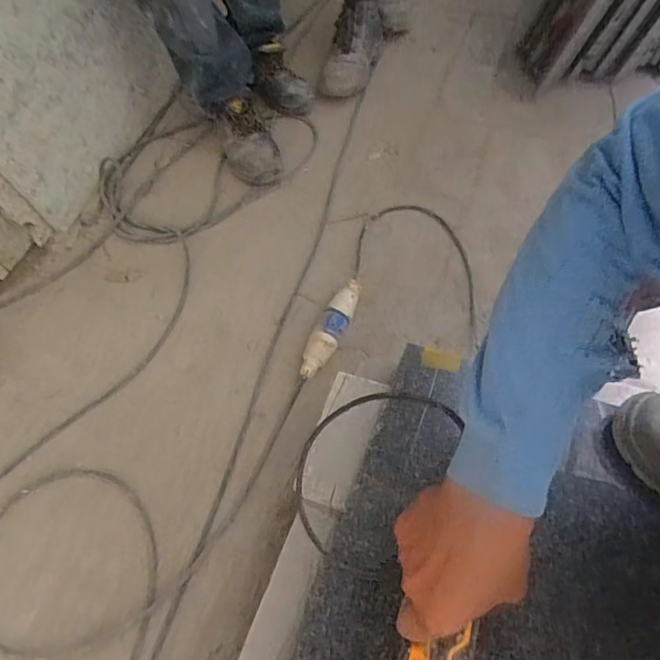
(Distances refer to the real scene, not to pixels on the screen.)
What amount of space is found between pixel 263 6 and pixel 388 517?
109.8cm

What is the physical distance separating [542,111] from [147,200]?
100.1cm

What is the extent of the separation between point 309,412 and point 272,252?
36.3cm

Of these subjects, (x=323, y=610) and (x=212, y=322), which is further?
(x=212, y=322)

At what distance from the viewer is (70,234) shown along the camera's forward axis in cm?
104.2

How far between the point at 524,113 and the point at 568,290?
1.124m

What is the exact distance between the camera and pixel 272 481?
758mm

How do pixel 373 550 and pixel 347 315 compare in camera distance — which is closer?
pixel 373 550

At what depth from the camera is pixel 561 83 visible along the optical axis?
119.2cm

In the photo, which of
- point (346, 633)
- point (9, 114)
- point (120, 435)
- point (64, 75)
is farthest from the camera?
point (64, 75)

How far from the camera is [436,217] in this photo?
1.023m

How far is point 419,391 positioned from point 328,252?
47.4 cm

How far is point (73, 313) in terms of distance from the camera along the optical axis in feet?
3.237

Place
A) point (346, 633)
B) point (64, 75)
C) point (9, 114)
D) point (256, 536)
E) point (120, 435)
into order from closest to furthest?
point (346, 633) → point (256, 536) → point (120, 435) → point (9, 114) → point (64, 75)

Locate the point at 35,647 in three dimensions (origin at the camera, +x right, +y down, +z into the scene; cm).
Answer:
(-39.8, 43.0, 66.4)

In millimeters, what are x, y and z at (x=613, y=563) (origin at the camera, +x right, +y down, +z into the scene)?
(289, 239, 502)

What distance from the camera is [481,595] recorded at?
329 mm

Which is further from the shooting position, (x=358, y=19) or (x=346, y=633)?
(x=358, y=19)

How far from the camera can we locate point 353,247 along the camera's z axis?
99.7 centimetres

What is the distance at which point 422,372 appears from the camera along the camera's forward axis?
2.053 feet

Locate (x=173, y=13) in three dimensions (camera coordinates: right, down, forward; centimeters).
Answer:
(-30.3, -61.3, 95.1)

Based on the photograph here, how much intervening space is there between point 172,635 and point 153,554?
0.110m

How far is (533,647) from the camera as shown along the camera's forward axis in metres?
0.473
